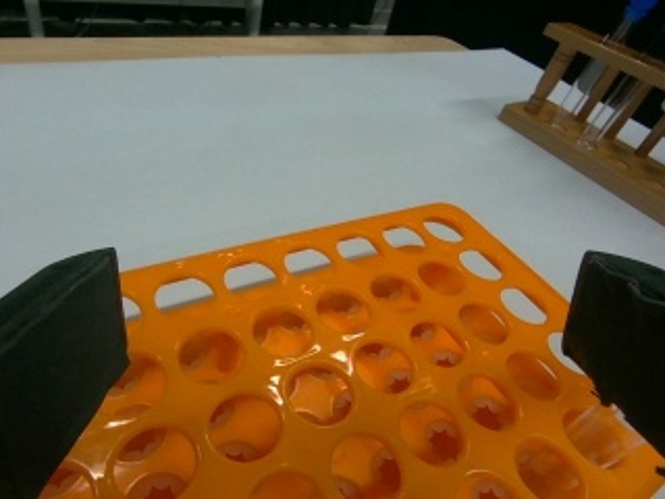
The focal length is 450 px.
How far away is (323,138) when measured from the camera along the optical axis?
32.8 cm

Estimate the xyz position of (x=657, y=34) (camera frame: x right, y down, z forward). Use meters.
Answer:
(0.233, -0.155, 0.339)

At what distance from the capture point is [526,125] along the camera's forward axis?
40.8cm

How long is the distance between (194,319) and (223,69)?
11.91 inches

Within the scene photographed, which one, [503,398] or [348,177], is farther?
[348,177]

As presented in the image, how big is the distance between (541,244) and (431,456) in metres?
0.207

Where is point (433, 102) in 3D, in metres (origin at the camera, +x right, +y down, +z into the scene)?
(0.092, -0.135, 0.423)

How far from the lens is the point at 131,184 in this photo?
24.3cm

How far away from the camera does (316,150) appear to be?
12.32 inches

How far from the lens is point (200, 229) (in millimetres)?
230

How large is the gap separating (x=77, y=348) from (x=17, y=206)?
18.6 cm

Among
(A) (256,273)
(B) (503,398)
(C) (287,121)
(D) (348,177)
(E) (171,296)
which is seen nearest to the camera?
(B) (503,398)

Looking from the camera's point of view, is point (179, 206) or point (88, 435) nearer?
point (88, 435)

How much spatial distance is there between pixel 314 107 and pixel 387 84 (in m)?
0.106

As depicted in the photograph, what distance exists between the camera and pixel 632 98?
38.4cm

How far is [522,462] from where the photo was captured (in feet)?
0.428

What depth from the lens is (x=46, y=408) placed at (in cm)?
6.1
